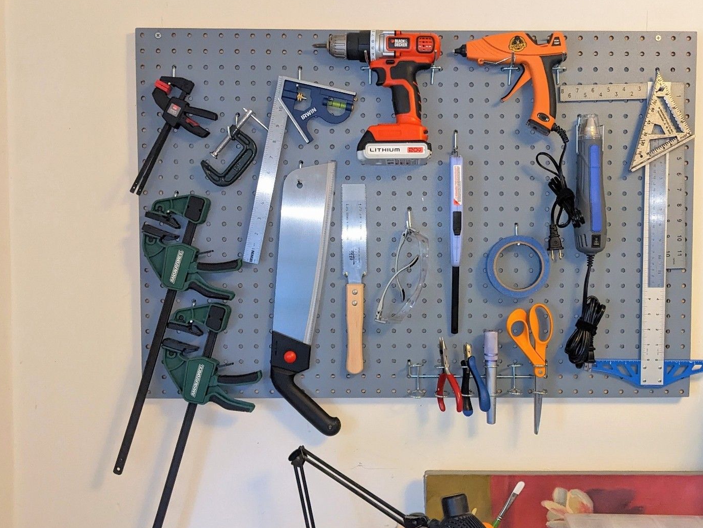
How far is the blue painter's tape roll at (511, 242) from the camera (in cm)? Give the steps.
Opposite edges: (486, 266), (549, 266)
Actual span across the line of sight: about 13.9 cm
Span in pixels = 549 - 486 = 63 px
Focal length: about 620 px
Depth = focal length * actual span / span in pixels = 620 * 13.9 / 63 = 136.8 cm
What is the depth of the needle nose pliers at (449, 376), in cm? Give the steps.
Opposite edges: (440, 338), (459, 412)
Actual span across the line of sight: about 16.5 cm
Span in pixels = sqrt((459 - 440)^2 + (412 - 338)^2) = 76 px
Depth = focal length * actual span / span in pixels = 620 * 16.5 / 76 = 134.6 cm
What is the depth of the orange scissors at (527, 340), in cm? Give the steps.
Opposite edges: (523, 308), (541, 378)
Actual span across the line of sight: about 15.8 cm
Span in pixels = sqrt((541 - 523)^2 + (378 - 308)^2) = 72 px
Depth = focal length * actual span / span in pixels = 620 * 15.8 / 72 = 136.1 cm
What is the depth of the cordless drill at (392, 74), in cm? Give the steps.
Opposite edges: (377, 30), (377, 163)
Actual span across the line of sight: about 28.2 cm
Span in pixels = 163 - 30 = 133 px
Depth = focal length * actual span / span in pixels = 620 * 28.2 / 133 = 131.5 cm
